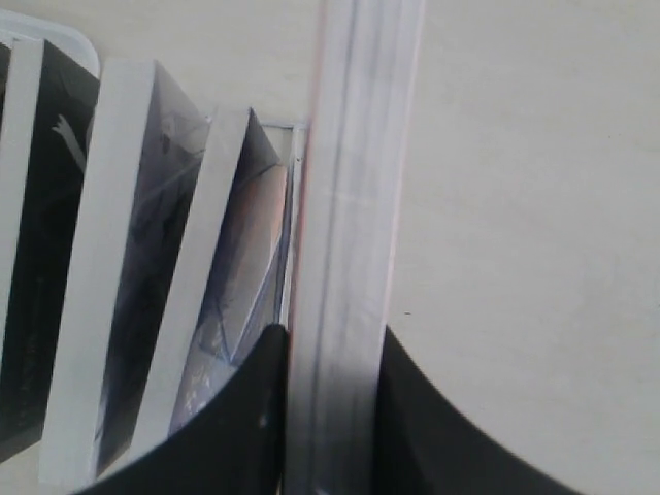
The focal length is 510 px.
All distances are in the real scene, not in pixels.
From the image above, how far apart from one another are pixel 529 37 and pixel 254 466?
0.42m

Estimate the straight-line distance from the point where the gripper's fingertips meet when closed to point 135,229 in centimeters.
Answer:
9.5

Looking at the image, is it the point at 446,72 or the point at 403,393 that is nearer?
the point at 403,393

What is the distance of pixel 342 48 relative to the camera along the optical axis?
0.08 m

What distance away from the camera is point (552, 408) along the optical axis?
0.39 metres

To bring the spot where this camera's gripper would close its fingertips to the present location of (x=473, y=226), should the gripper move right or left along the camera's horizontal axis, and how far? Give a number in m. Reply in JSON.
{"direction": "right", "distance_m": 0.113}

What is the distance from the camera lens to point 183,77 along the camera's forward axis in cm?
39.1

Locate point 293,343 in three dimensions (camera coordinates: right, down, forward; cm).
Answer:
(-0.6, 2.0, 8.7)

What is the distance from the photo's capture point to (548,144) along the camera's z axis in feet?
1.32

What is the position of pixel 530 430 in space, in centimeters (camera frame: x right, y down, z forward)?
(15.2, 15.3, 38.6)

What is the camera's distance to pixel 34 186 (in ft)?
0.59

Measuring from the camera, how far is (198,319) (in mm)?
174

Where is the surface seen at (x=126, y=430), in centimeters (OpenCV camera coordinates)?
(-7.6, 7.7, 19.4)

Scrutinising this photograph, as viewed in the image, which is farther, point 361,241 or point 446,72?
point 446,72

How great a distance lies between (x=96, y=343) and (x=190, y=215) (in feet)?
0.17

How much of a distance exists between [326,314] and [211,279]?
103mm

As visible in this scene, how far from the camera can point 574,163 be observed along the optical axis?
15.80 inches

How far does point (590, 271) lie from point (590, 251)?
0.052ft

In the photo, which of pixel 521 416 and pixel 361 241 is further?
pixel 521 416

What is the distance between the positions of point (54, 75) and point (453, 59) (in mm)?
303

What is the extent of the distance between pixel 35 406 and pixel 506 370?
0.32 metres

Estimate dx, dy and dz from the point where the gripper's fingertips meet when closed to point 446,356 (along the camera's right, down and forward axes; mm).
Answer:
(90, 66, 266)

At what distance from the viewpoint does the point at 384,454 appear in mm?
68

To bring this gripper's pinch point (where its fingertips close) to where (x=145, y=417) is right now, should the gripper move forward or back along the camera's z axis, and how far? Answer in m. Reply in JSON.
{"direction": "forward", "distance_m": 0.050}

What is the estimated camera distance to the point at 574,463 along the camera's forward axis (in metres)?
0.39
